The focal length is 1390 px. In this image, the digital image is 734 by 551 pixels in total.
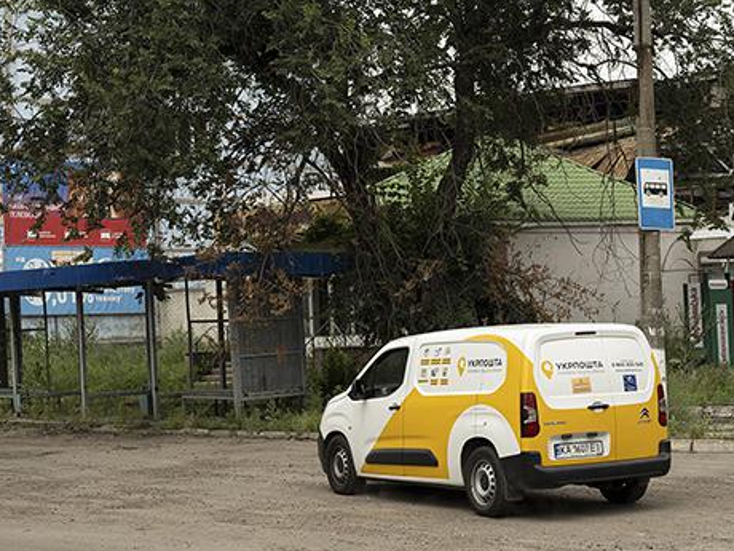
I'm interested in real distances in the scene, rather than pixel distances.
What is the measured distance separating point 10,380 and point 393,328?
34.6 feet

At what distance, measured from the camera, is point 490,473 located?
13.4 metres

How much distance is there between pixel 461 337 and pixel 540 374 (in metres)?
1.18

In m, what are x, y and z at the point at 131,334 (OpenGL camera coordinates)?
(-8.14, -2.07, -48.83)

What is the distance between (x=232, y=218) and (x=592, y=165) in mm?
22192

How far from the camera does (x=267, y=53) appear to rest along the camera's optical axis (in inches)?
1007

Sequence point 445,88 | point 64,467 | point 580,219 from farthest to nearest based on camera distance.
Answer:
point 580,219 > point 445,88 > point 64,467

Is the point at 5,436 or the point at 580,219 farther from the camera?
the point at 580,219

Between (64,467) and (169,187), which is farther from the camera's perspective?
(169,187)

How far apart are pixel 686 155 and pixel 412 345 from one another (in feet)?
50.9

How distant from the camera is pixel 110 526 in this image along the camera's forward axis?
13.9 meters

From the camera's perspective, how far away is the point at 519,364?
1314 cm

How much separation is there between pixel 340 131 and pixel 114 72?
12.5ft

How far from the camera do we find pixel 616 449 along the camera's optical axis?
43.4 ft

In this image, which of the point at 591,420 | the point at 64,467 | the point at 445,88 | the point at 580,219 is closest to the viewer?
the point at 591,420

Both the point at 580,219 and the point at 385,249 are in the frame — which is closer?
the point at 385,249

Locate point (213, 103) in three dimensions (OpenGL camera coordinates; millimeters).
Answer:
(-2612, 2932, -24098)

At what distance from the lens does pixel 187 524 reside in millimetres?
13856

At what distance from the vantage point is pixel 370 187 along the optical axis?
26950 mm

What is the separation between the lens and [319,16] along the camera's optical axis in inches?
892

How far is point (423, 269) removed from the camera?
26.7 m

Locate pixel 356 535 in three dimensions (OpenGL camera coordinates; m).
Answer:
(-0.10, -2.38, -12.63)

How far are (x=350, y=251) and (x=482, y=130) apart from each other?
357 centimetres
